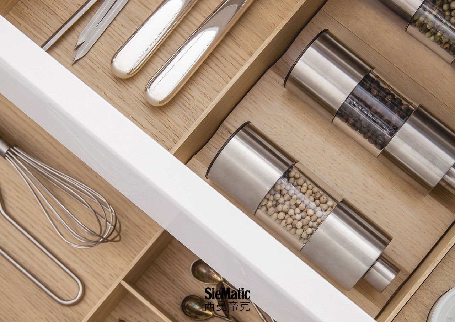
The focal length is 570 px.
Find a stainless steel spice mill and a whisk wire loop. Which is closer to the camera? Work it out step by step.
Stainless steel spice mill: pixel (301, 209), depth ≈ 37.1 cm
Whisk wire loop: pixel (71, 191), depth ≈ 41.2 cm
Compare the depths: 37.1 < 41.2
Closer: stainless steel spice mill
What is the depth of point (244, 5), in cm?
39.0
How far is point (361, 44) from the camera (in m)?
0.406
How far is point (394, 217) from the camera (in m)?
0.390
